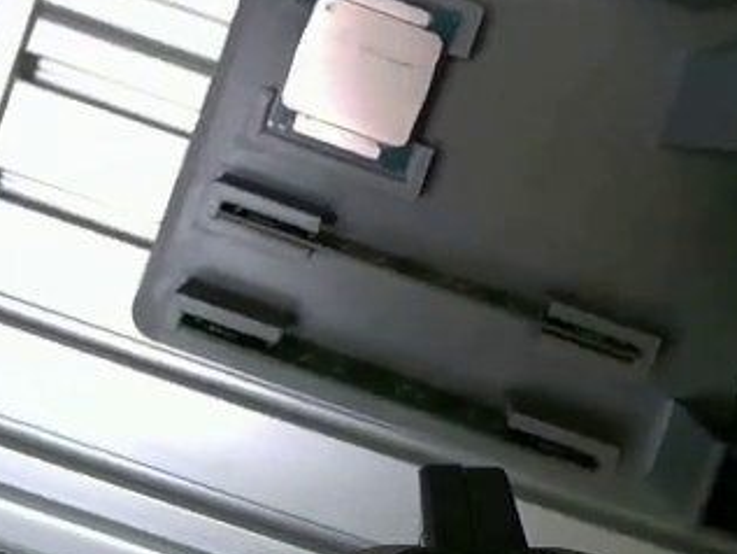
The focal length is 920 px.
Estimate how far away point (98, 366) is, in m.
0.309
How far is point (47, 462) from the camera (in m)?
0.310
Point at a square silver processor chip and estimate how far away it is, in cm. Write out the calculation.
Location: (370, 50)
Opposite edges: (299, 48), (427, 96)
Size in the image = sqrt((427 - 299)**2 + (96 - 48)**2) = 137 px
Physical size ~ 4.2 cm
Depth = focal length * physical size / size in the image = 920 * 4.2 / 137 = 28.2 cm
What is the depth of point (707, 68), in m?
0.279
